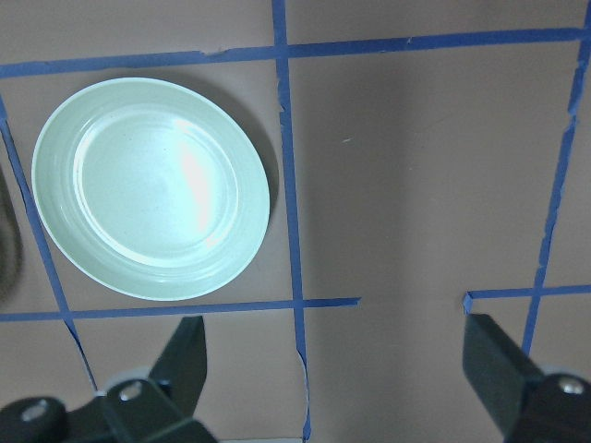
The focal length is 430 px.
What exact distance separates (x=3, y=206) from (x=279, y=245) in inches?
10.02

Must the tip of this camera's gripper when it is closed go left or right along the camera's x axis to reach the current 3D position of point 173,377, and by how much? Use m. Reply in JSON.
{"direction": "left", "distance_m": 0.044}

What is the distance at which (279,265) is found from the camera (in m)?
0.415

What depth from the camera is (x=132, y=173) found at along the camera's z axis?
373 millimetres

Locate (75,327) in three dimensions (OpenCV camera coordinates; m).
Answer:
(-0.236, 0.111, 0.447)

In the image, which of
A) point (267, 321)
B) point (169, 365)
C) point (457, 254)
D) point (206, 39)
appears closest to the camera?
point (169, 365)

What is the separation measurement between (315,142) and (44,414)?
303 millimetres

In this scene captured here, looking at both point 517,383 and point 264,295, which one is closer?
point 517,383

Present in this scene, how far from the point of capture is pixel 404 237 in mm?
403

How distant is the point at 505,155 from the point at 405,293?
0.158 m

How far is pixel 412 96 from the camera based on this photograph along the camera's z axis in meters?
0.351

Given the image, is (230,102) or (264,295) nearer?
(230,102)

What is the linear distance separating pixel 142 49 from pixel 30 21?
0.087 m

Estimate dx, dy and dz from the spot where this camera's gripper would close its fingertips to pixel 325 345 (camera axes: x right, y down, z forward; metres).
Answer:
(0.013, 0.094, 0.295)

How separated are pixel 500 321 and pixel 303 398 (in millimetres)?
228

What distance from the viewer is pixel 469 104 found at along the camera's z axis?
1.162 ft

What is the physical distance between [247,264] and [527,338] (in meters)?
0.304

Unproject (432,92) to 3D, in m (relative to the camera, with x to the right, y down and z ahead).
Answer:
(0.105, -0.104, 0.350)

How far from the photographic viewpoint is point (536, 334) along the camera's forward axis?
449mm

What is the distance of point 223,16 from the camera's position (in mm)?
328

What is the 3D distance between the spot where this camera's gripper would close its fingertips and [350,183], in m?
0.235

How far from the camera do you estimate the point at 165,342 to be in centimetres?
45.5

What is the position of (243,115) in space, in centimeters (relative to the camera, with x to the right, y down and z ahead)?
(-4.9, -8.7, 35.8)

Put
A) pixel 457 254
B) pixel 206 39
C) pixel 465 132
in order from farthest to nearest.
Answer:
pixel 457 254
pixel 465 132
pixel 206 39

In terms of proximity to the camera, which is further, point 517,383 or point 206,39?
point 206,39

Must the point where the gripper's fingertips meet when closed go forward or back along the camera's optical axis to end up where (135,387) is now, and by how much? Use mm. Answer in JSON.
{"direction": "back", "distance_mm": 59}

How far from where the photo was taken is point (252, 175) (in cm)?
36.3
